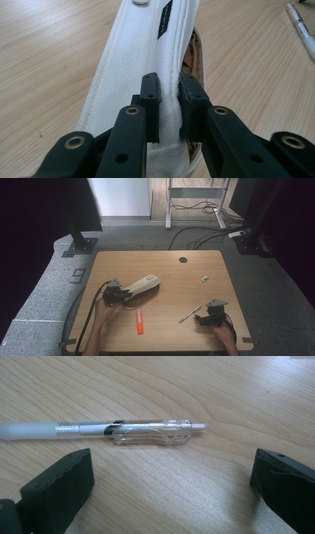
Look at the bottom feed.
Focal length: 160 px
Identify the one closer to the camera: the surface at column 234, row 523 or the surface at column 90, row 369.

surface at column 234, row 523

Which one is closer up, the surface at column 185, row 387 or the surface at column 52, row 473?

surface at column 52, row 473

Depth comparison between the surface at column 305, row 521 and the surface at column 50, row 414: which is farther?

surface at column 50, row 414

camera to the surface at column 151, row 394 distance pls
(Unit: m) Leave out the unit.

0.128

